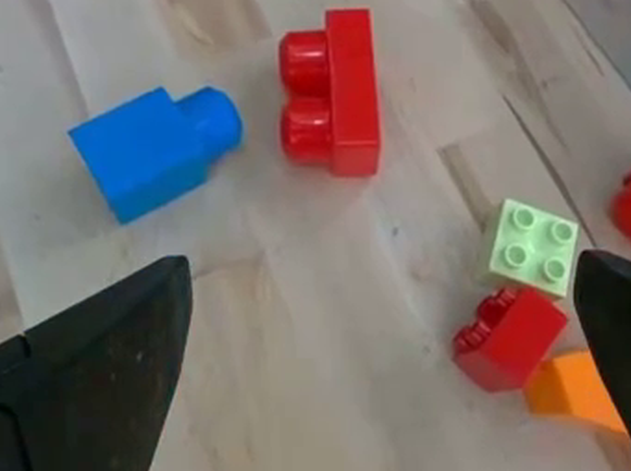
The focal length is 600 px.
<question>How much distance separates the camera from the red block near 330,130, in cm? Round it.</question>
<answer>The red block near 330,130 sits about 23 centimetres away.</answer>
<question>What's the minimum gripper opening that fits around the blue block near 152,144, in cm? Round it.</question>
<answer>6 centimetres wide.</answer>
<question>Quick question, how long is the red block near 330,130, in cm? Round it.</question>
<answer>Best guess, 7 centimetres.</answer>
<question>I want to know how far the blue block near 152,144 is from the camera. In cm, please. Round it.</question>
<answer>That's 22 centimetres.</answer>
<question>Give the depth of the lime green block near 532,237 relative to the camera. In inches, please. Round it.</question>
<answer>Approximately 9 inches.</answer>
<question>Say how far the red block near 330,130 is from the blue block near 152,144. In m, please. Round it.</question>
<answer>~0.07 metres</answer>
